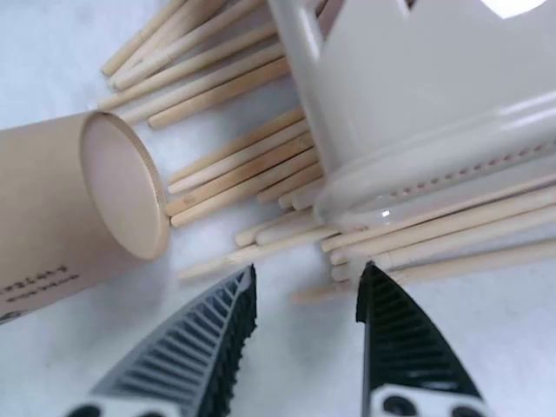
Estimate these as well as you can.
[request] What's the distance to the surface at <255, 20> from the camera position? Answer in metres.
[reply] 0.158 m.
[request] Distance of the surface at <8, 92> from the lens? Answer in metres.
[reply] 0.193 m.
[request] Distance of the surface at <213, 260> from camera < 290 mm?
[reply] Yep.
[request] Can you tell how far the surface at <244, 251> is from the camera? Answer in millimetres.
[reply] 153 mm.
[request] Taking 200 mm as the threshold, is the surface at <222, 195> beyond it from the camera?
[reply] Nope.
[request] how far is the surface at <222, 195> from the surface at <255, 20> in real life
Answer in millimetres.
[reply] 72 mm.
